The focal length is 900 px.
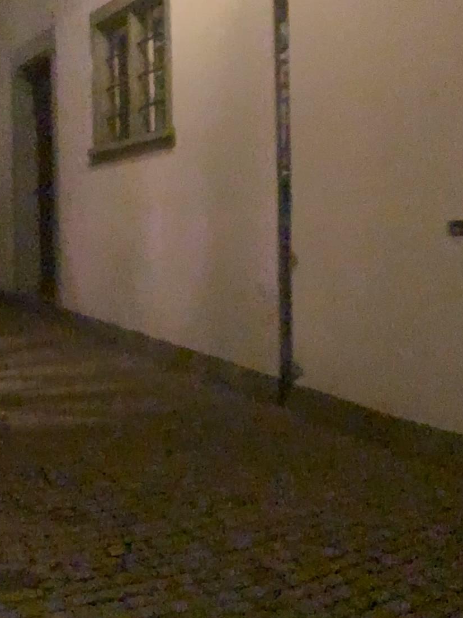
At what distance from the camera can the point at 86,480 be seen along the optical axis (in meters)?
4.48

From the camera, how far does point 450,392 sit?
465 centimetres

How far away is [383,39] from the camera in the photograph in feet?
16.0

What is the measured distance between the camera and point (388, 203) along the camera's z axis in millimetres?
4925

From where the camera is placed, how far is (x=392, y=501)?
13.5ft

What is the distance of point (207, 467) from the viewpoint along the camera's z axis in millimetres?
4646

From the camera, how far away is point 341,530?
3832 mm

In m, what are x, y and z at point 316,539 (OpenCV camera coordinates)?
(0.35, 0.93, 3.76)

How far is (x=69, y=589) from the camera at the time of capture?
10.8ft

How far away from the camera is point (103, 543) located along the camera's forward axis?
3.71 metres
